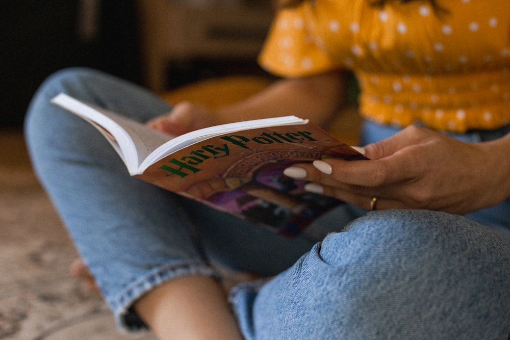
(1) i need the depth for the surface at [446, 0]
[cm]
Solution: 57.1cm.
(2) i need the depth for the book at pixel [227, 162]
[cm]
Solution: 46.1cm.
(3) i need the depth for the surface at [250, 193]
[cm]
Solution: 49.9cm.
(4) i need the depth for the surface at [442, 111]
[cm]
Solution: 61.2cm.
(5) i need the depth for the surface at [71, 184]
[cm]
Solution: 57.0cm.
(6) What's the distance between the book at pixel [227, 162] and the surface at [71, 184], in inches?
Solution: 6.8in.
